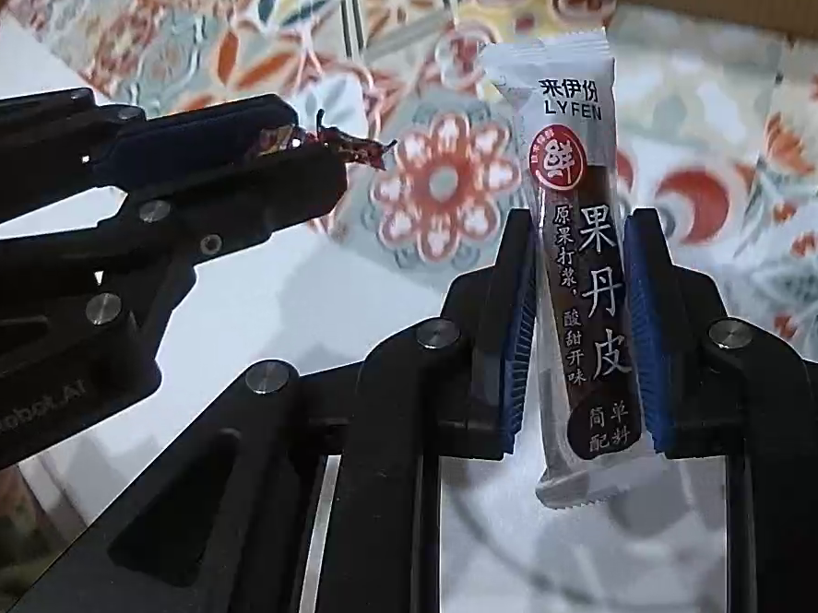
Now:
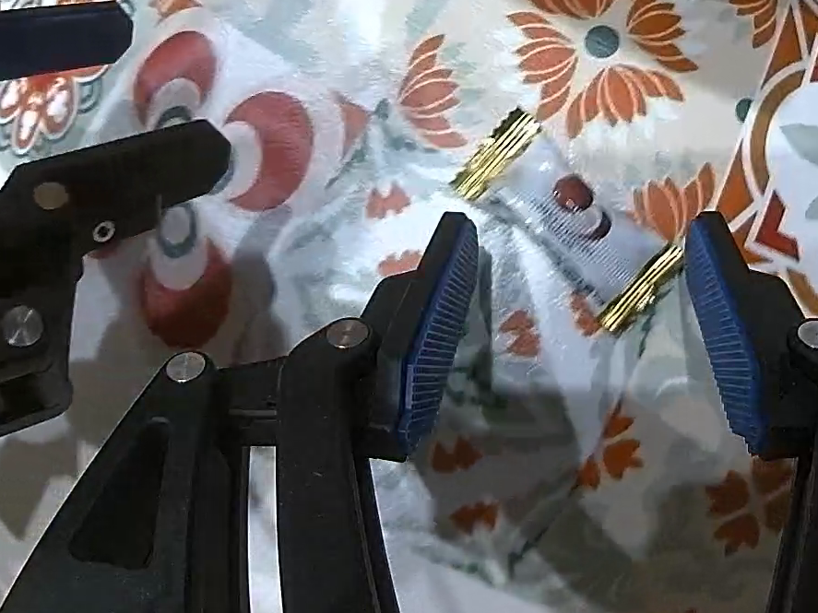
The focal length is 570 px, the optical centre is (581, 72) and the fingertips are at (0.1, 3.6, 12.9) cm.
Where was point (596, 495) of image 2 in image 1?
out of view
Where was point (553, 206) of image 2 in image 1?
out of view
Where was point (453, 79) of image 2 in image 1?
[796, 136]
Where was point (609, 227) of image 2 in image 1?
out of view
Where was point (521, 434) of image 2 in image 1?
out of view
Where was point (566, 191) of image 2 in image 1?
out of view
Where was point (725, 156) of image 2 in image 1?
out of view
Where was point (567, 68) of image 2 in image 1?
out of view
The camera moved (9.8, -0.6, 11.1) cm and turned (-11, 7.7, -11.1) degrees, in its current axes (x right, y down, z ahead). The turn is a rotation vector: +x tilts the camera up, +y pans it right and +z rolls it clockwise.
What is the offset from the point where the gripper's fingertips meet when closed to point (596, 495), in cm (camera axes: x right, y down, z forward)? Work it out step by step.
Match in image 1: out of view, so can't triangulate
Depth by eye ≈ 11.1 cm
Right of the camera ≈ 0.4 cm
Down from the camera ≈ 10.3 cm
From the fingertips = (right, down, depth) - fingertips = (0.4, 10.3, 11.1) - (0.1, 3.6, 12.9) = (0.3, 6.7, -1.8) cm
Between the fingers? no
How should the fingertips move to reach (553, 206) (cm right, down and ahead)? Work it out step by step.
Match in image 1: out of view, so can't triangulate
Depth by eye ≈ 13.1 cm
Right of the camera = (x - centre x) * depth / focal length = (553 - 581) * 13.1 / 570 = -0.6 cm
Down from the camera = (y - centre y) * depth / focal length = (206 - 72) * 13.1 / 570 = 3.1 cm
From the fingertips = (right, down, depth) - fingertips = (-0.6, 3.1, 13.1) - (0.1, 3.6, 12.9) = (-0.7, -0.5, 0.2) cm
Between the fingers? yes
